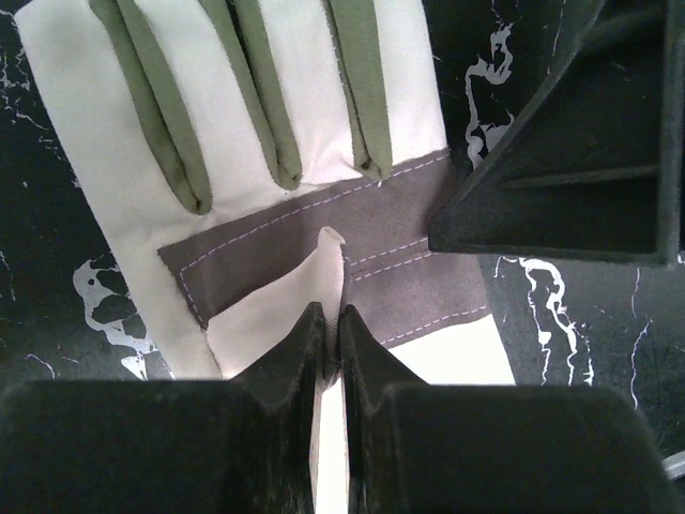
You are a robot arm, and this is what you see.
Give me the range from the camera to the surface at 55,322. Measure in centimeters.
approximately 16.4 cm
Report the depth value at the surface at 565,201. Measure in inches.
approximately 5.0 in
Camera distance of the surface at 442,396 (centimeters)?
approximately 3.3 cm
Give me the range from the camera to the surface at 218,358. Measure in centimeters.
approximately 17.1 cm
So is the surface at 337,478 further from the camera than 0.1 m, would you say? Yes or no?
yes
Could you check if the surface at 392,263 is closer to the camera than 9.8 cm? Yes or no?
no
